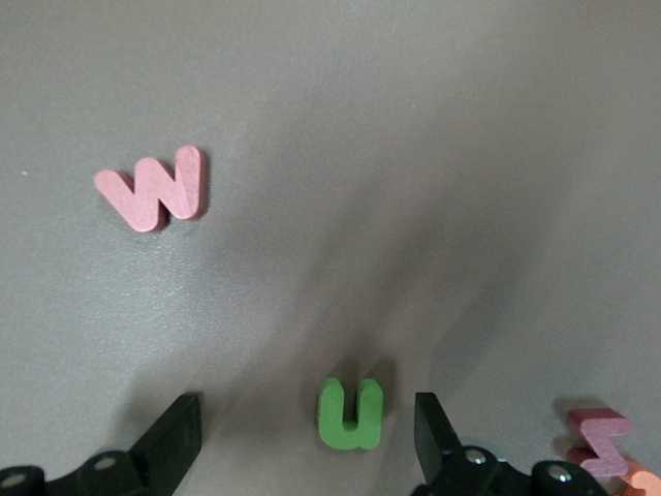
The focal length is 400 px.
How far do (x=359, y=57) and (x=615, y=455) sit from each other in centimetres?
18.6

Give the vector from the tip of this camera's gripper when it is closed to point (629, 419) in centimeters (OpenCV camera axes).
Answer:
(13.6, 0.8, 0.4)

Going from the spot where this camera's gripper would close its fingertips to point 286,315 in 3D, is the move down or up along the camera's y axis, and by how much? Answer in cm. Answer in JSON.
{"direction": "up", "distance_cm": 3.9}

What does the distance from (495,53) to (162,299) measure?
156mm

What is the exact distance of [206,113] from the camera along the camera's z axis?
5.61 inches

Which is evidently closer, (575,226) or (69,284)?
(69,284)

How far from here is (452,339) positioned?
0.157 m

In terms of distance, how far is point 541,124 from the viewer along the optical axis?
0.158 meters

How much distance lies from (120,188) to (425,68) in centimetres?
11.8

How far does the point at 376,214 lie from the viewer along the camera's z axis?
151 mm

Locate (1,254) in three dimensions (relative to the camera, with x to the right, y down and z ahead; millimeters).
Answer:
(-114, 1, 136)

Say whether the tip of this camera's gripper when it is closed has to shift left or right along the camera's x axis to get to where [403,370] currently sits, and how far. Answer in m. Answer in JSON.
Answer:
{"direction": "right", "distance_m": 0.037}

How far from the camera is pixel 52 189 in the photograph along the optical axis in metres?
0.138

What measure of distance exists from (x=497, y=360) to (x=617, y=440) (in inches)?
2.58

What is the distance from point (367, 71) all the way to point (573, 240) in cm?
10.6

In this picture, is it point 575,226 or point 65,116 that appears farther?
point 575,226

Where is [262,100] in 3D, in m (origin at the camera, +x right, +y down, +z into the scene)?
(-0.026, -0.055, 0.145)

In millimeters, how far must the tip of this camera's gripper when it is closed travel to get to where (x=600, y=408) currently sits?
122

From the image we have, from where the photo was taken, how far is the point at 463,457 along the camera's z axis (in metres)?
0.107

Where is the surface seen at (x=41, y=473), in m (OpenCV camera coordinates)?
(-0.074, 0.056, 0.101)

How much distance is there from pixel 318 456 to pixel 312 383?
28 millimetres

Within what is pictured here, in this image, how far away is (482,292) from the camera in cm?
15.8

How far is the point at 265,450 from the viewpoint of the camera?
0.149m

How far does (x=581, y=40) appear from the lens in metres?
0.158
